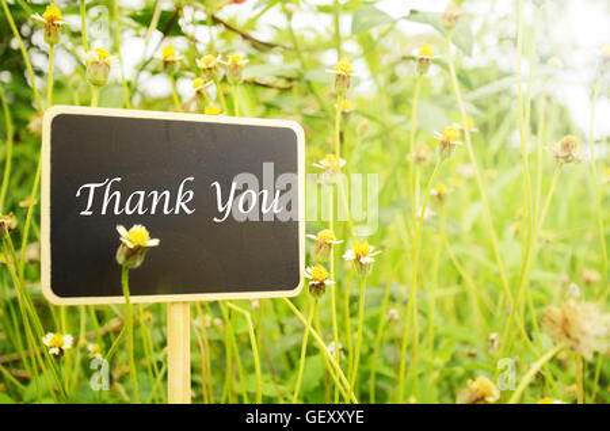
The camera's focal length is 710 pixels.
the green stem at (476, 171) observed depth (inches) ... 13
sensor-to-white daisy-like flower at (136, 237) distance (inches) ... 10
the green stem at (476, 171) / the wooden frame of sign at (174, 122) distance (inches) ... 5
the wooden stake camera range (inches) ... 11
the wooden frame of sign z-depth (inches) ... 11
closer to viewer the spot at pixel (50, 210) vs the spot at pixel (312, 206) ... spot at pixel (50, 210)
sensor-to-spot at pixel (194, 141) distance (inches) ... 11
